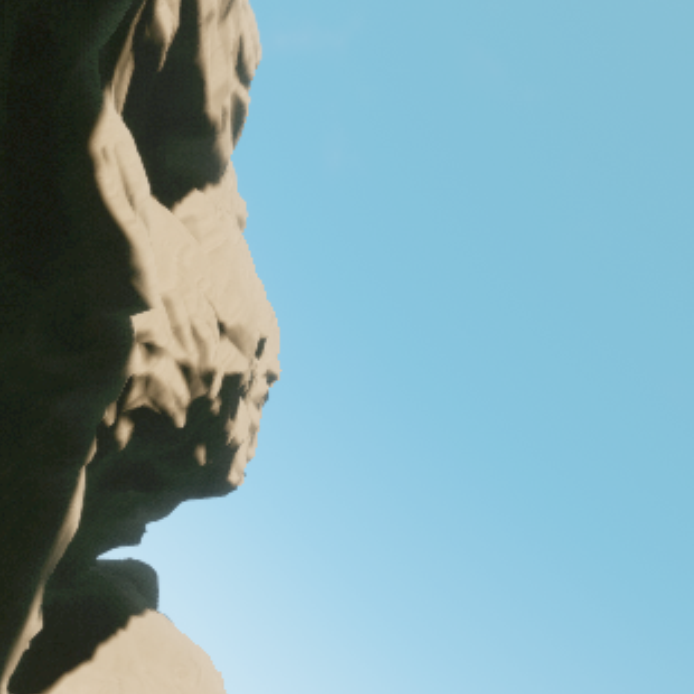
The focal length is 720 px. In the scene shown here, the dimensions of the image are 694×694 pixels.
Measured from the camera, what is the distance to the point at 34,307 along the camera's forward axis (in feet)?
82.0

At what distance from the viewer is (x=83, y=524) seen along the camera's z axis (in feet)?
143

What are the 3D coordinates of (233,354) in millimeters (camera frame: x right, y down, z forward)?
(-7921, 492, 47009)

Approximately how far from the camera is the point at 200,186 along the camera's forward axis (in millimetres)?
51776

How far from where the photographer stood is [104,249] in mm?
25555

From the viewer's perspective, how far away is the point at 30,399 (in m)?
27.4

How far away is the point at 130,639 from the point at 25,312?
2641cm

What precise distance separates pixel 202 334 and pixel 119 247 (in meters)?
15.3

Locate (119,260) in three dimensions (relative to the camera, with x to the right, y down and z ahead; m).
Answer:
(-8.81, -3.29, 26.13)

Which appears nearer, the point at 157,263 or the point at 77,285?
the point at 77,285

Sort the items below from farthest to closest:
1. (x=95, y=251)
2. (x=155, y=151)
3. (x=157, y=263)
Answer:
(x=155, y=151)
(x=157, y=263)
(x=95, y=251)

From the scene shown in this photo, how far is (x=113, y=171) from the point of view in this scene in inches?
976

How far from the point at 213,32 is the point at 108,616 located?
3854cm

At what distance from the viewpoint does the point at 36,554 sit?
1213 inches

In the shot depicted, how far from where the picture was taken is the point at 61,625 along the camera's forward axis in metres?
39.5

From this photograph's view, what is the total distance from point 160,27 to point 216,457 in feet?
97.9

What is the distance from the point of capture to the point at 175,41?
43913mm

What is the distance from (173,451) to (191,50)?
85.0 feet

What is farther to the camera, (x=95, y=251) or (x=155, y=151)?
(x=155, y=151)

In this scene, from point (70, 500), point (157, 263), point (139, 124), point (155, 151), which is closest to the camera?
point (70, 500)

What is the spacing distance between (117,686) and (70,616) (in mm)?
4979

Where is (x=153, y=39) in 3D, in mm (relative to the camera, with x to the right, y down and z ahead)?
(-11415, -17741, 39659)

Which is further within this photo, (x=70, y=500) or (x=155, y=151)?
(x=155, y=151)
